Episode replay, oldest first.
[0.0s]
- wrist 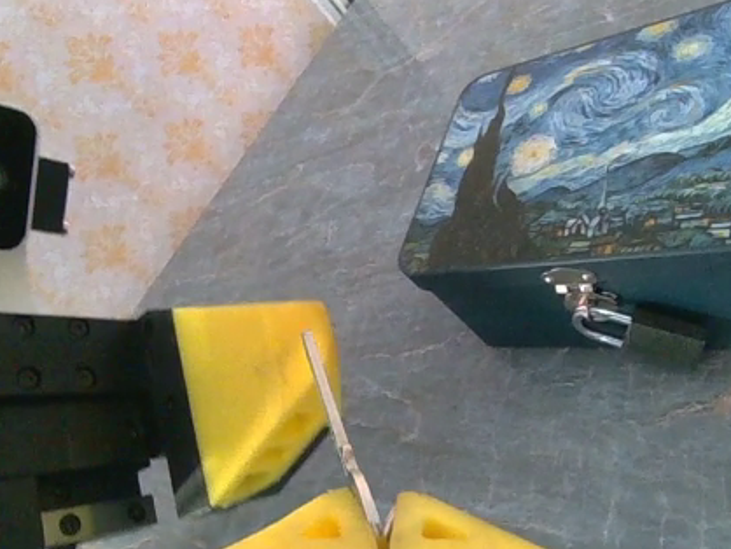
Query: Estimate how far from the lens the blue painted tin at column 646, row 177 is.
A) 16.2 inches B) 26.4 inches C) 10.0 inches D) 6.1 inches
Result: C) 10.0 inches
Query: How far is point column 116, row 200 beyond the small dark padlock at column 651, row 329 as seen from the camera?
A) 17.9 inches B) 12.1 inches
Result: A) 17.9 inches
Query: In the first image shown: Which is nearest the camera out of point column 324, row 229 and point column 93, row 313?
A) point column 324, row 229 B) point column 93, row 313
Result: A) point column 324, row 229
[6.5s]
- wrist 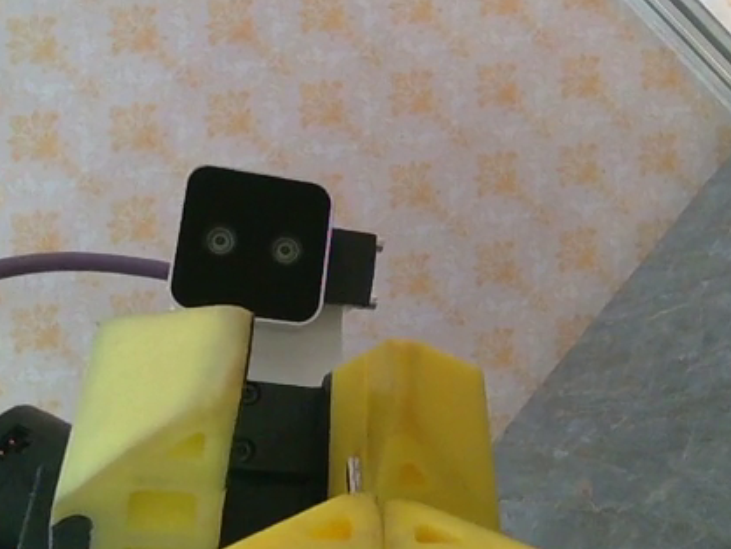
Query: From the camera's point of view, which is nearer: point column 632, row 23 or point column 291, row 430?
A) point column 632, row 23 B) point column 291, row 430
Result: B) point column 291, row 430
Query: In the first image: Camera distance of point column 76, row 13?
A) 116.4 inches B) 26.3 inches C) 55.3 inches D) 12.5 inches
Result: B) 26.3 inches
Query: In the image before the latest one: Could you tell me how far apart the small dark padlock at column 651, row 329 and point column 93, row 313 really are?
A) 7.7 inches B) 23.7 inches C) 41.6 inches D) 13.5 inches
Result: B) 23.7 inches
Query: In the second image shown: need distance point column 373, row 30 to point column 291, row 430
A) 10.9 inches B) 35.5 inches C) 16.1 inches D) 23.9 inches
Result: D) 23.9 inches
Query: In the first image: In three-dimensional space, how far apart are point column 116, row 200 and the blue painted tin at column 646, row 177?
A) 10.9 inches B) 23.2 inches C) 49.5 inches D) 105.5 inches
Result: B) 23.2 inches
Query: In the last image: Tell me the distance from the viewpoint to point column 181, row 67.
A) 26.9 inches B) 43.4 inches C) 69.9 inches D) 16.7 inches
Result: A) 26.9 inches
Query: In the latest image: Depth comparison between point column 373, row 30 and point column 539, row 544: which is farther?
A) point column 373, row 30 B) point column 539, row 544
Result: A) point column 373, row 30
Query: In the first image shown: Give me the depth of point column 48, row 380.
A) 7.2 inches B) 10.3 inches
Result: A) 7.2 inches
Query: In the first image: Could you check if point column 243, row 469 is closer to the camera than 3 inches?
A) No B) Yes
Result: A) No
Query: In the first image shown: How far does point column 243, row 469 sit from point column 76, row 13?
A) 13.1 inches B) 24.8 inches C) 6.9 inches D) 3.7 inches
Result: B) 24.8 inches
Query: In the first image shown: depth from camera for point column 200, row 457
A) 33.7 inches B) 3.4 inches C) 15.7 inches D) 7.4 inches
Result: D) 7.4 inches
